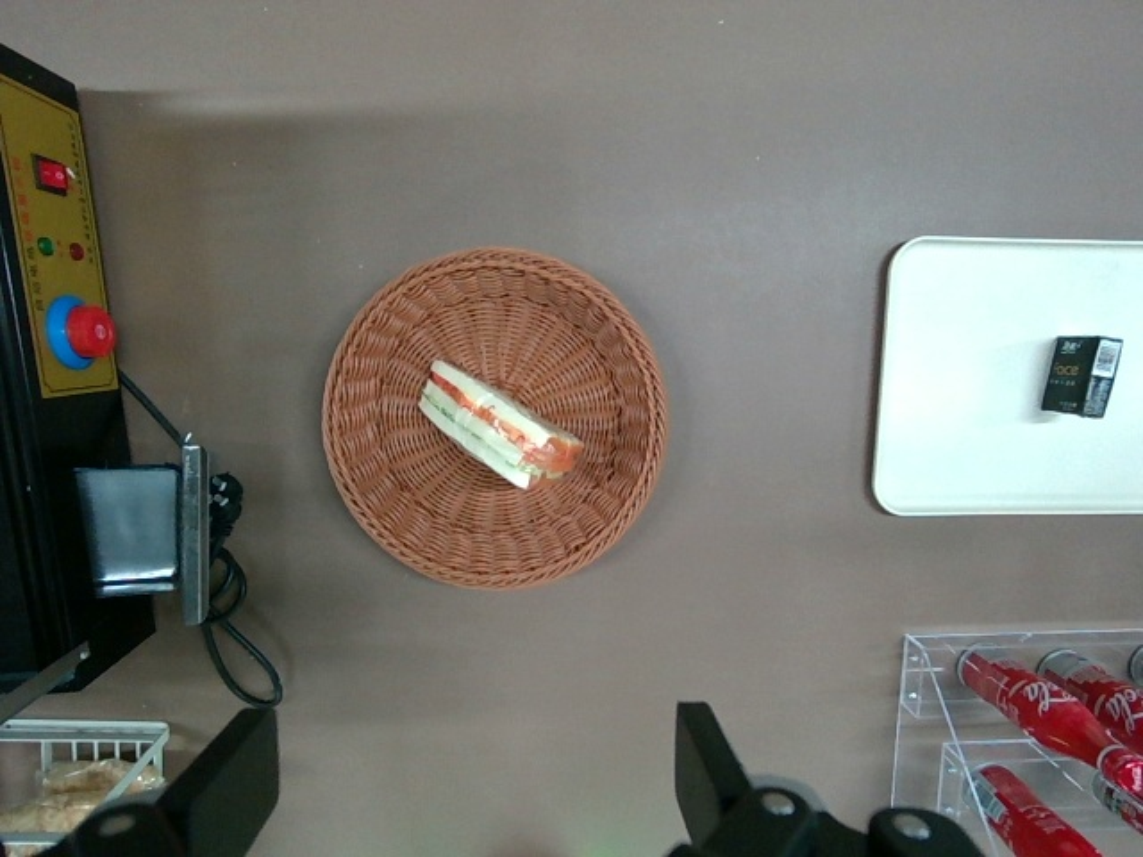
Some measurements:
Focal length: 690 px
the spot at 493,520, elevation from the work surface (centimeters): 1.6
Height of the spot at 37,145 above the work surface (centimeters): 7.3
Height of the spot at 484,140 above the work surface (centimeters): 0.0
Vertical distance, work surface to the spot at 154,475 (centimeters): 6.4
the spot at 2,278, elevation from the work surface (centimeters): 13.4
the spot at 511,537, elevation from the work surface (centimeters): 2.3
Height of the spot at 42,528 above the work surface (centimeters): 13.3
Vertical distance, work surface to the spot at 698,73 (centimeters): 0.0
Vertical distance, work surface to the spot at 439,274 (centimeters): 5.4
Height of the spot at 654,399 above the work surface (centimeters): 5.7
